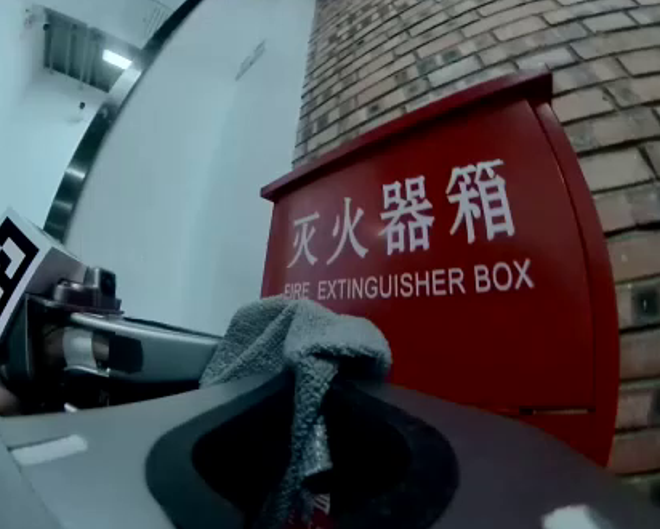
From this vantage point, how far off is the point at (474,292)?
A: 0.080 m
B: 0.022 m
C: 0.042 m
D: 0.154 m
D
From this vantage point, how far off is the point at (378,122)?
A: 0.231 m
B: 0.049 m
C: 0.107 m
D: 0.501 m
D
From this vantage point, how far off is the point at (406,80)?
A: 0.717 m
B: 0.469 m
B
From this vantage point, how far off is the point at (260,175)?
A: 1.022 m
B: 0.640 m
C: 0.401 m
B
